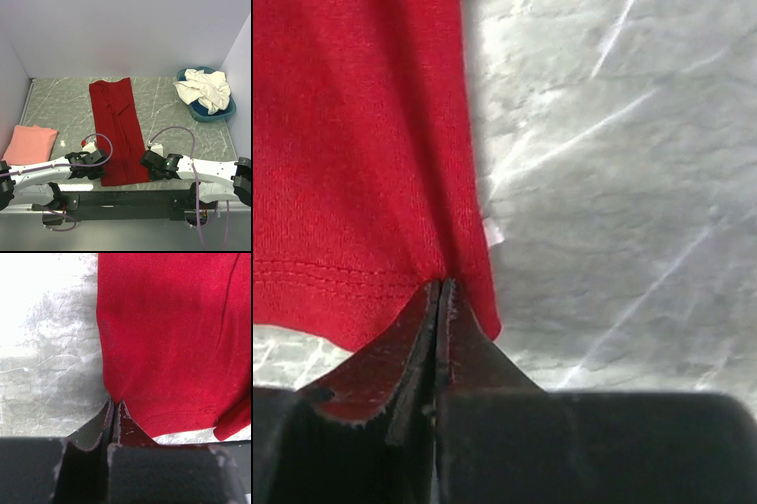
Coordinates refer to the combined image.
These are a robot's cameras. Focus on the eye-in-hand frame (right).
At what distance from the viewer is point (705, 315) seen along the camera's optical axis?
0.16 meters

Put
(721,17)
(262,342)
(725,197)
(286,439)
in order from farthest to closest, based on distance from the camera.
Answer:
(262,342) → (725,197) → (721,17) → (286,439)

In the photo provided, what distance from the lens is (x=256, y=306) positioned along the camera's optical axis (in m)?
0.16

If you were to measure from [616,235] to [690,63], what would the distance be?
0.152 feet

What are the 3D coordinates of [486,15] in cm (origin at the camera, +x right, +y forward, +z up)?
(-0.4, 12.3, 5.4)

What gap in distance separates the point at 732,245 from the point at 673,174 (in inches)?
1.06

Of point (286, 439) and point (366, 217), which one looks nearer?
point (286, 439)

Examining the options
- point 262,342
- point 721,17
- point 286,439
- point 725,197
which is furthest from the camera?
point 262,342

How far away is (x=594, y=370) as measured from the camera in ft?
0.56

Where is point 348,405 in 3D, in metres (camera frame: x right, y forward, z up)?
(-0.020, 0.071, -0.020)

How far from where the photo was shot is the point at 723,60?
12.7cm

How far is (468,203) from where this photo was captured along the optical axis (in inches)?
5.59

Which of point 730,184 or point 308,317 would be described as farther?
point 308,317

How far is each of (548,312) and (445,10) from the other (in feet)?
0.29

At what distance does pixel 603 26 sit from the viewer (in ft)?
0.41

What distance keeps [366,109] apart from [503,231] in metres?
0.05

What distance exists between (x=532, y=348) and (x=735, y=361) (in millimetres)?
60

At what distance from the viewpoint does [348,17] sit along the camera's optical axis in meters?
0.12

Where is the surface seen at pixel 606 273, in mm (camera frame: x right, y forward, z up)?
(28, 155, -6)

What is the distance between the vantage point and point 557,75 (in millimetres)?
129

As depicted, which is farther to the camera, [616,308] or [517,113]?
[616,308]

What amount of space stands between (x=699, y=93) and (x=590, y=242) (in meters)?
0.05

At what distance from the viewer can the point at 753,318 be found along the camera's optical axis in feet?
0.53
